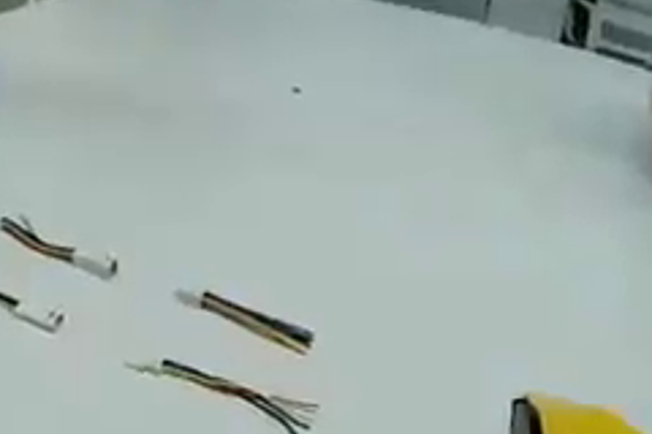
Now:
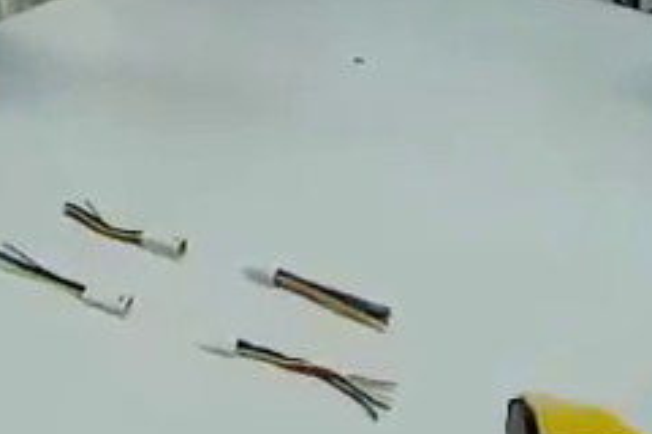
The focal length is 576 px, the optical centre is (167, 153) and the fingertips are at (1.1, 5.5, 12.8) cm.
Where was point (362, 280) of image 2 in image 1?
[288, 304]
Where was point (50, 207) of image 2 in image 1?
out of view
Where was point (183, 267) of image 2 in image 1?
[113, 285]
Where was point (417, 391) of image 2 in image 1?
[339, 413]
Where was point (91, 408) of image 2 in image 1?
[20, 419]
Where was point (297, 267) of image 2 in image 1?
[223, 290]
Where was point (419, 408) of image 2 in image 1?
[342, 429]
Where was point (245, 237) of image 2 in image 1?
[175, 259]
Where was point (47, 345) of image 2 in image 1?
out of view
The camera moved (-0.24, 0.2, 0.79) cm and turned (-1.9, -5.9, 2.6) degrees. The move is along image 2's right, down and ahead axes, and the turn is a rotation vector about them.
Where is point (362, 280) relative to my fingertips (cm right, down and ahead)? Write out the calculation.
In image 1: (288, 304)
Lens distortion: too large to triangulate
Depth ≈ 29.8 cm
Right of the camera ≈ 10.7 cm
Down from the camera ≈ 7.0 cm
Offset = (right, down, depth) - fingertips = (10.7, 7.0, 29.8) - (1.1, 5.5, 12.8) = (9.6, 1.5, 17.0) cm
Would closing now pinch that exact spot? no
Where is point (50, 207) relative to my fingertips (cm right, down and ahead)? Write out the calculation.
In image 1: out of view, so can't triangulate
Depth ≈ 38.0 cm
Right of the camera ≈ -7.8 cm
Down from the camera ≈ 3.7 cm
Offset = (right, down, depth) - fingertips = (-7.8, 3.7, 38.0) - (1.1, 5.5, 12.8) = (-8.9, -1.8, 25.2) cm
Would closing now pinch that exact spot? no
